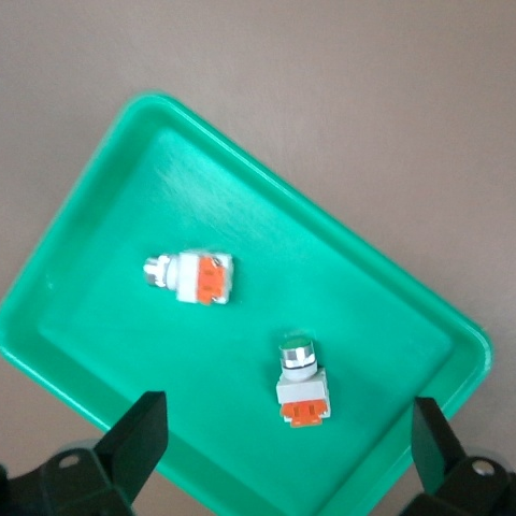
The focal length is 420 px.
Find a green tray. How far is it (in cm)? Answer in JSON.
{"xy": [166, 185], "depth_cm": 33.4}
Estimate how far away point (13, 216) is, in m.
0.344
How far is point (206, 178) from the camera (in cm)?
33.1
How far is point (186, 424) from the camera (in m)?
0.360
